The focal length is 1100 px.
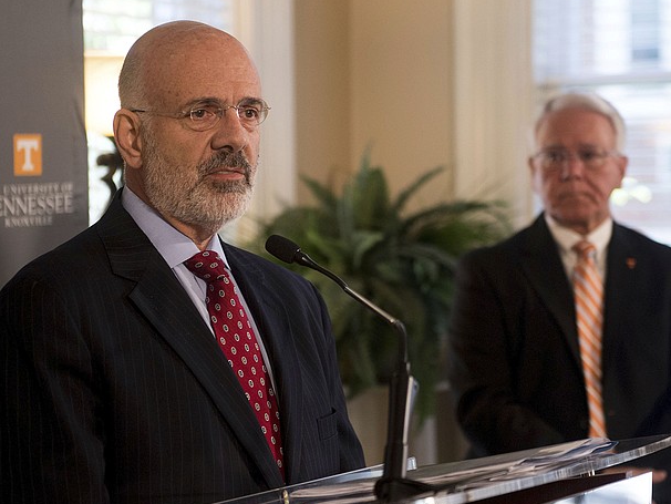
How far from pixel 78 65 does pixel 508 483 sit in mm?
1582

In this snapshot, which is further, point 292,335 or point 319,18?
point 319,18

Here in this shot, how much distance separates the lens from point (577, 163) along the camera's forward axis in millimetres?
2987

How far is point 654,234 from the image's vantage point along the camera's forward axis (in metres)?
4.18

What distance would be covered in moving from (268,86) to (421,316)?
1.08 m

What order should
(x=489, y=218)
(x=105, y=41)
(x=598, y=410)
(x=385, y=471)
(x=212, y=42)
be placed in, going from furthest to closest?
(x=489, y=218) → (x=105, y=41) → (x=598, y=410) → (x=212, y=42) → (x=385, y=471)

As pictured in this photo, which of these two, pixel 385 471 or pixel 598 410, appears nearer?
pixel 385 471

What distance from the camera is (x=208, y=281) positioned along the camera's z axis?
184 centimetres

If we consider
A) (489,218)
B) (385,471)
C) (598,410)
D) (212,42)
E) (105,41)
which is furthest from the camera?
(489,218)

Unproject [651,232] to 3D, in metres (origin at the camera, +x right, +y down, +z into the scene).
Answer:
(1.21, -0.08, 4.18)

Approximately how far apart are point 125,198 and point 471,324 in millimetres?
1297

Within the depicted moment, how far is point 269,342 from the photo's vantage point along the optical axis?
6.08 feet

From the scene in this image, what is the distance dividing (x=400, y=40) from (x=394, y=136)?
1.31 feet

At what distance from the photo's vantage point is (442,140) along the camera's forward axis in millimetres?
4508

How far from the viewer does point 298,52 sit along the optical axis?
4334 mm

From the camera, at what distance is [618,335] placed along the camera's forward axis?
9.45 feet

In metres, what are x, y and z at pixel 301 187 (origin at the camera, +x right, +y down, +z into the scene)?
(-0.14, -0.26, 4.39)

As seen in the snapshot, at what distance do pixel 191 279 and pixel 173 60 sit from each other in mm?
370

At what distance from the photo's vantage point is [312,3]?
4.42m

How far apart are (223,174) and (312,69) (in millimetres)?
2636

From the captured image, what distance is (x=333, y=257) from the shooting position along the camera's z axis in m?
3.85

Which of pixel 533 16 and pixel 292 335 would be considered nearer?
pixel 292 335

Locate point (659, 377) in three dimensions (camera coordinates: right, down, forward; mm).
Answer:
(859, 332, 2888)
